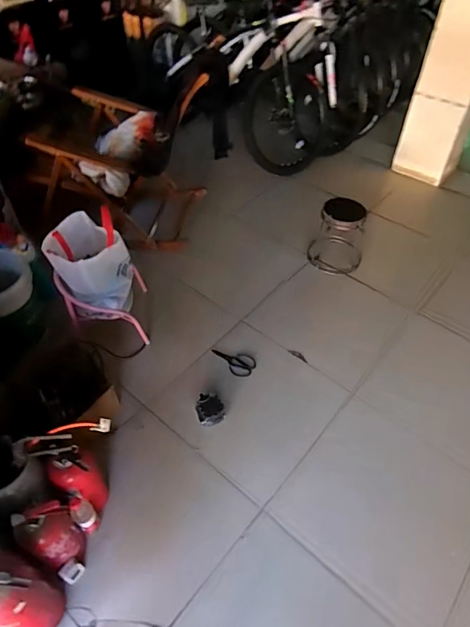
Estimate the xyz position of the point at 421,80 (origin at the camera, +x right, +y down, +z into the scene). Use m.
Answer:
(1.057, -1.325, 2.461)

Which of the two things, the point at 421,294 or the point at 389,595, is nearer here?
the point at 389,595

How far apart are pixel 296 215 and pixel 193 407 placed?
1398mm

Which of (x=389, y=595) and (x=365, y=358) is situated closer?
(x=389, y=595)

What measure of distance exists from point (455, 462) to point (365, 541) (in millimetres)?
372

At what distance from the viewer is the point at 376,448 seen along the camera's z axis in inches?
58.36

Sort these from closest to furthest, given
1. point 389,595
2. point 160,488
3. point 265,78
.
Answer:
point 389,595 → point 160,488 → point 265,78

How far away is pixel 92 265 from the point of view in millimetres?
1631

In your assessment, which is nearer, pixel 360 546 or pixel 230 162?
pixel 360 546

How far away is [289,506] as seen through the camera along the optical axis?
4.794ft

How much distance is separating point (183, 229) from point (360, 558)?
170.2 centimetres

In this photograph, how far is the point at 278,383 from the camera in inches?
69.34

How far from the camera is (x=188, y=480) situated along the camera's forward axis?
1504 millimetres

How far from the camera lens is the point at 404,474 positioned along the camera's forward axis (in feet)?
4.60

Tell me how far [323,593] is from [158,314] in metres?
1.23

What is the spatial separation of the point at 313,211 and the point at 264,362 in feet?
3.73

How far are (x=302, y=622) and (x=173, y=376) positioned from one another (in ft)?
3.08

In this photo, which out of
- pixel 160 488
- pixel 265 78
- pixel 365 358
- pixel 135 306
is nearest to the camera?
pixel 160 488

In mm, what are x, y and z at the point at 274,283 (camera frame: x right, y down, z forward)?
(204, -156, 2239)

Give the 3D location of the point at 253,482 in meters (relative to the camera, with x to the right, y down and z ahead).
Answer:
(0.064, 0.586, 1.504)

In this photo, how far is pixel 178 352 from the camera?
1.86 m

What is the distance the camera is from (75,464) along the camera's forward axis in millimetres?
1205

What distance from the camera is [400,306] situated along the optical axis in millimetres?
2230
